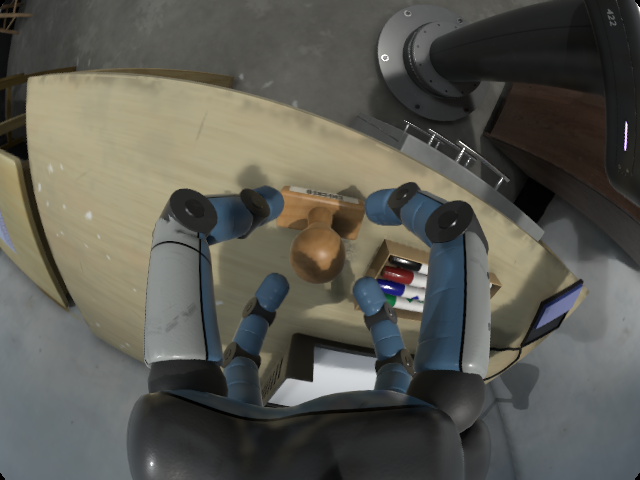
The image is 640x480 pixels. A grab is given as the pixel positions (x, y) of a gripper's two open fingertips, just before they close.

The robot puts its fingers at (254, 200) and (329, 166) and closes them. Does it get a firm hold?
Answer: No

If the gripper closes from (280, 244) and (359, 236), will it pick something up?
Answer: Yes

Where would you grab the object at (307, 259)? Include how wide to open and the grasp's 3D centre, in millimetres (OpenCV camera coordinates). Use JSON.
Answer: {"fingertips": [[275, 234], [361, 239]], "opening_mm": 52, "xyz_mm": [-1, -2, 142]}

